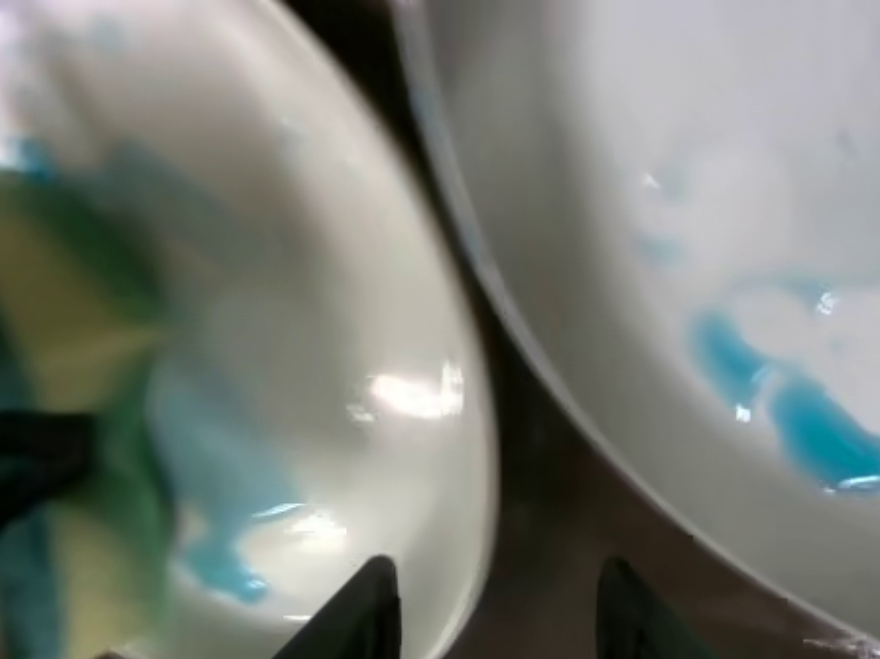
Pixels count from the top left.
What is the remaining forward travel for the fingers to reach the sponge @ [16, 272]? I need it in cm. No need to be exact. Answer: 5 centimetres
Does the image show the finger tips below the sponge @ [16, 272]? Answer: Yes
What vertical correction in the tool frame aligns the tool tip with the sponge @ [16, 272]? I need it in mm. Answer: Up 33 millimetres
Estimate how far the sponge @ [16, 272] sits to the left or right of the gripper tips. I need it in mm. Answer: Left 97 millimetres
